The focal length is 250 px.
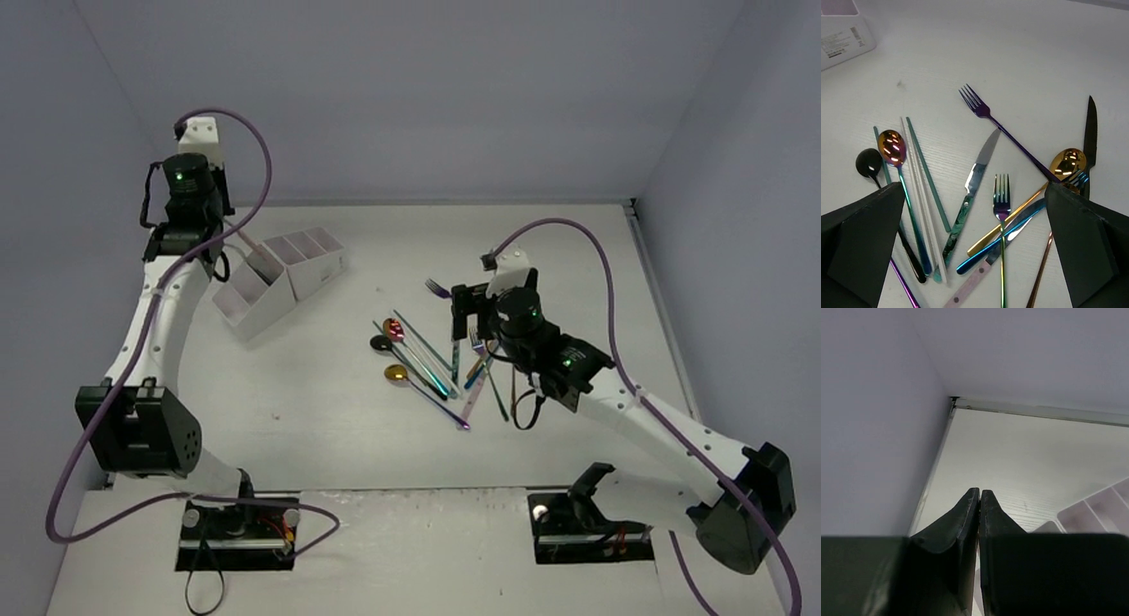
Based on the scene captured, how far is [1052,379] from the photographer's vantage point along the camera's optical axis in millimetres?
455

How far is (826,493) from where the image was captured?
13.08 inches

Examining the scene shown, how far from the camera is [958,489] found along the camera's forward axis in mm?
491

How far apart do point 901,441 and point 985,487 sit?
177mm

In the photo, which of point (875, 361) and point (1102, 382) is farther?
point (1102, 382)

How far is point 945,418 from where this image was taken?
61.3 centimetres

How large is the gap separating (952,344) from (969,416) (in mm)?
154

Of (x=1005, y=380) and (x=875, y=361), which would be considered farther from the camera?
(x=1005, y=380)

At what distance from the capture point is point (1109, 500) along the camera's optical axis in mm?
349

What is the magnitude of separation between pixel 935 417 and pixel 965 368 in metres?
0.128

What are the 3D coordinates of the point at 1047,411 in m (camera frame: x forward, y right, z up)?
(0.517, 0.152, 0.105)

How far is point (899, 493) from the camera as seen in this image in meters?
0.482

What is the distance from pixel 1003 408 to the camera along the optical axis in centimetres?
54.8

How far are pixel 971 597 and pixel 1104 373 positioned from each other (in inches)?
17.07

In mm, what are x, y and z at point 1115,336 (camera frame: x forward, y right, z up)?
(342, 199, 178)

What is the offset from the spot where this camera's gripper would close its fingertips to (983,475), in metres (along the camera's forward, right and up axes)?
(0.341, 0.013, -0.007)

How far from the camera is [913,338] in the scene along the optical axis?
45.0cm

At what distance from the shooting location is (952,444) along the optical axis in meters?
0.537

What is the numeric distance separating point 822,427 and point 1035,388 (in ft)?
1.204

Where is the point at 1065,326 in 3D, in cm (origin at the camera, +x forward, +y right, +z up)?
(35.1, 12.9, 19.4)

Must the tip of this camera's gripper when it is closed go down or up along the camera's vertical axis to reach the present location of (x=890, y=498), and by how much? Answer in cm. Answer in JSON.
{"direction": "down", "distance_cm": 4.6}

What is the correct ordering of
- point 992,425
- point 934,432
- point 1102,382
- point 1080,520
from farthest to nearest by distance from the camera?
point 934,432
point 992,425
point 1102,382
point 1080,520

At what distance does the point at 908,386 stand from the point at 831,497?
9.06 inches

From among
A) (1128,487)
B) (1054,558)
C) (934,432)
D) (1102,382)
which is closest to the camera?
(1054,558)

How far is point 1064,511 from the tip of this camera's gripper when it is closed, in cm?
19.7

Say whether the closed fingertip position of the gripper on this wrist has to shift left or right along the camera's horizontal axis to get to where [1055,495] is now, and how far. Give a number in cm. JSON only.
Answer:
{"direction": "right", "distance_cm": 14.0}

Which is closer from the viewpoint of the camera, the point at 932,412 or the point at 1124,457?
the point at 1124,457
